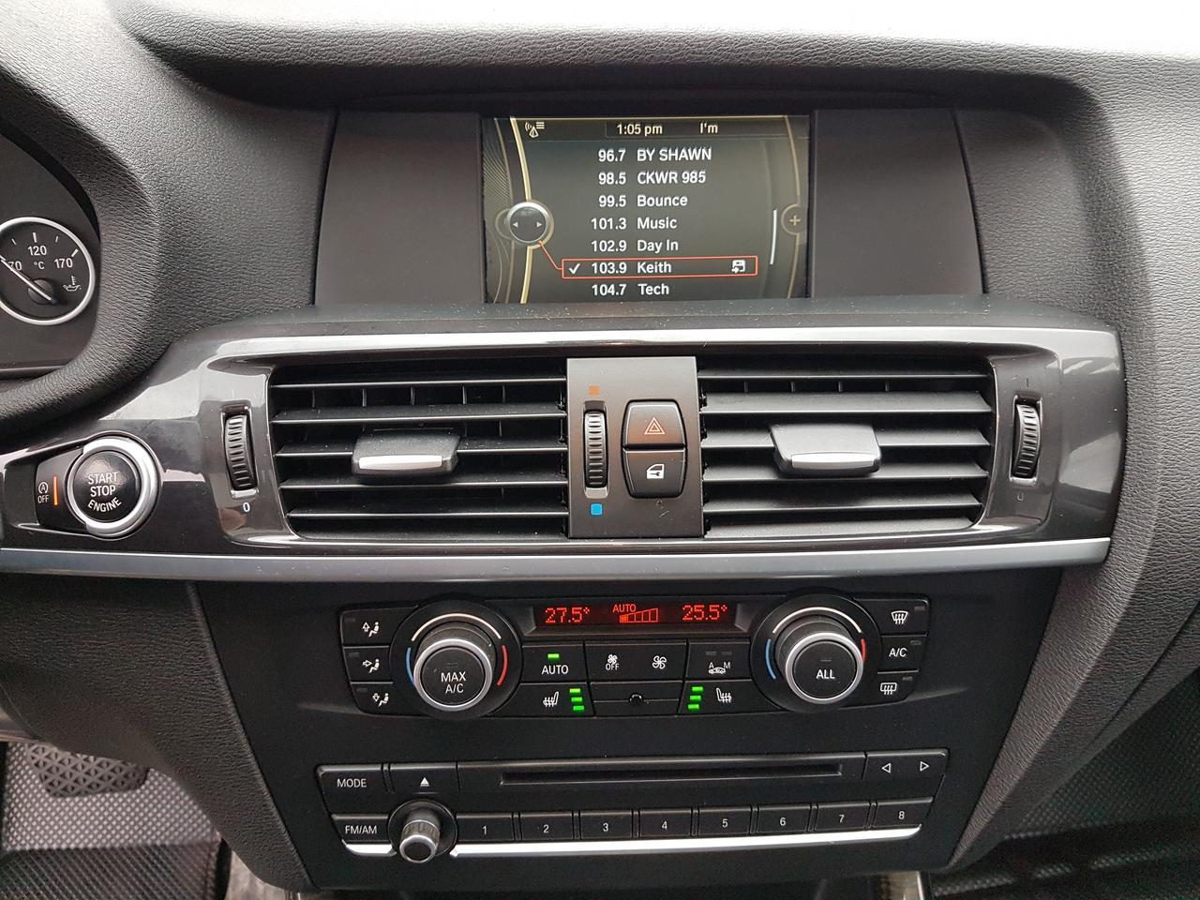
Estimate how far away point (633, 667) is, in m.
0.318
